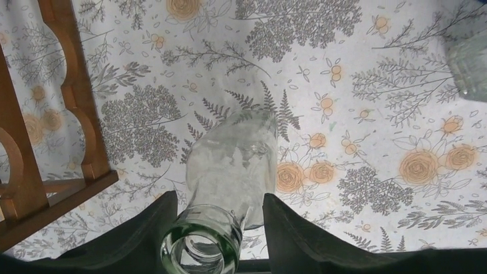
The axial distance from the jaws to the bottle located at [478, 54] is 14.6 cm.
Compared with the fingertips, the bottle located at [478, 54] sits off to the side by 21.8 cm to the right.
